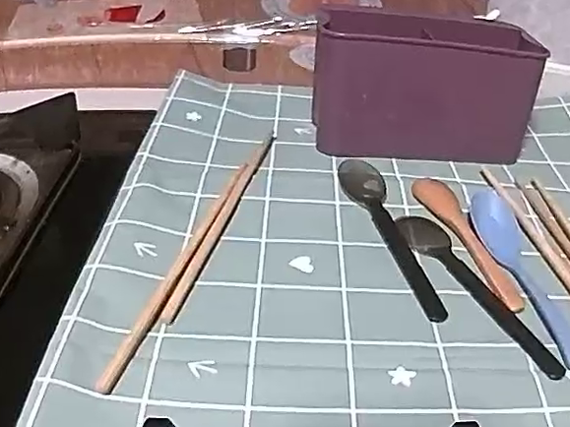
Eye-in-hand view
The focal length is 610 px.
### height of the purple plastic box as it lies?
about 0.104m

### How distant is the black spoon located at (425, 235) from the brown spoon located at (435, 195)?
about 0.044m

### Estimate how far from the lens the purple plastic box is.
about 0.451m

